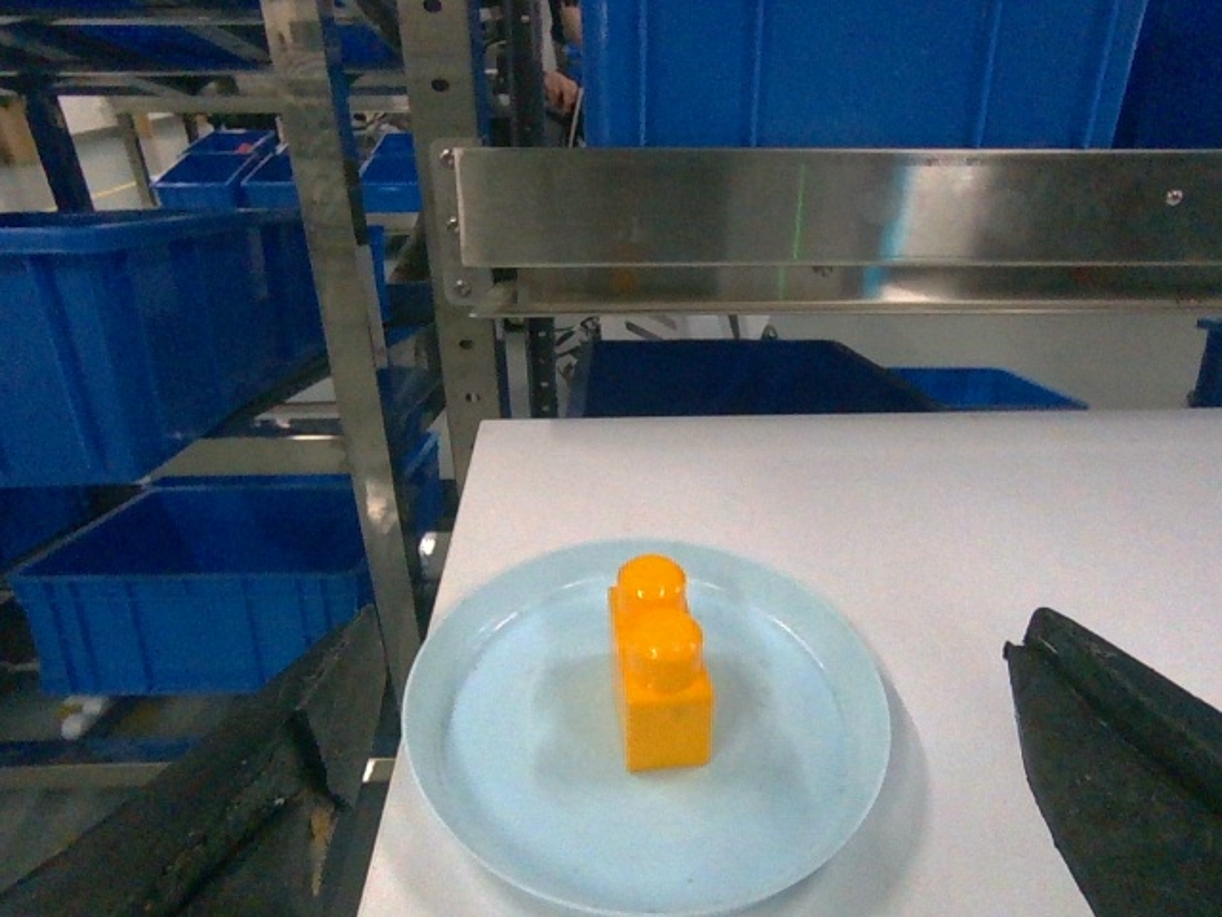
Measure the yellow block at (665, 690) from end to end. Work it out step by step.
True span ≈ 7.7 cm
Edge pixels: (651, 554), (674, 768)
Span in the image = √((674 − 651)² + (768 − 554)²) = 215 px
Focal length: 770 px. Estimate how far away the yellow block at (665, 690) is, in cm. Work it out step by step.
Distance from the camera = focal length × true span / span in the image = 770 × 7.7 / 215 = 27.6 cm
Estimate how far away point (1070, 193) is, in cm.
45.8
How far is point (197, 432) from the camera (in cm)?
60.9
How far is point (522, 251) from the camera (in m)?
0.464
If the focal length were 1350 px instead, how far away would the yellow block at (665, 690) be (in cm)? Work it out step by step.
Distance from the camera = focal length × true span / span in the image = 1350 × 7.7 / 215 = 48.3 cm
